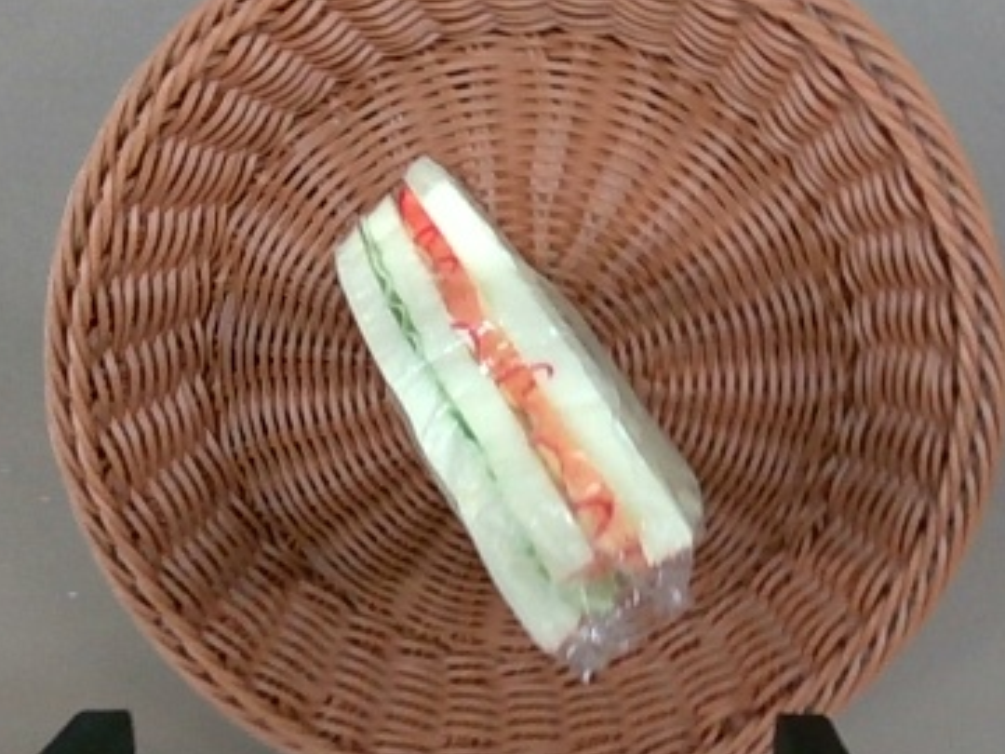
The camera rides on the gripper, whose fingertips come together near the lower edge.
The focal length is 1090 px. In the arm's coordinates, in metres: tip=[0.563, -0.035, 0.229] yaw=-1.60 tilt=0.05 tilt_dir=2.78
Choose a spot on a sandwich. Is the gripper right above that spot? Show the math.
Sandwich: pixel (512, 400)
Spot straight below the gripper: (500, 494)
Error right in the image: about 0.002 m
Error up in the image: about 0.021 m
Image right, in the arm's axes = (cos(yaw), sin(yaw)) = (cos(-1.60), sin(-1.60)) = (-0.029, -1.000)
Image up, in the arm's axes = (-sin(yaw), cos(yaw)) = (1.000, -0.029)
Move = error right * image right + error up * image up = 0.002 * (-0.029, -1.000) + 0.021 * (1.000, -0.029) = (0.021, -0.003) m
Goal = tip + move = (0.563, -0.035) + (0.021, -0.003) = (0.584, -0.038) m
Length of the move = sqrt(0.021^2 + (-0.003)^2) = 0.021 m
Lined up (within 0.02 m)? 0.021 >= 0.02, so no
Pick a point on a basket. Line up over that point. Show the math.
Basket: pixel (230, 534)
Spot straight below the gripper: (500, 494)
Error right in the image: about -0.099 m
Error up in the image: about -0.044 m
Image right, in the arm's axes = (cos(yaw), sin(yaw)) = (cos(-1.60), sin(-1.60)) = (-0.029, -1.000)
Image up, in the arm's axes = (-sin(yaw), cos(yaw)) = (1.000, -0.029)
Move = error right * image right + error up * image up = -0.099 * (-0.029, -1.000) + (-0.044) * (1.000, -0.029) = (-0.041, 0.100) m
Goal = tip + move = (0.563, -0.035) + (-0.041, 0.100) = (0.522, 0.065) m
Length of the move = sqrt((-0.041)^2 + 0.100^2) = 0.108 m
Lined up already (within 0.02 m)? 0.108 >= 0.02, so no
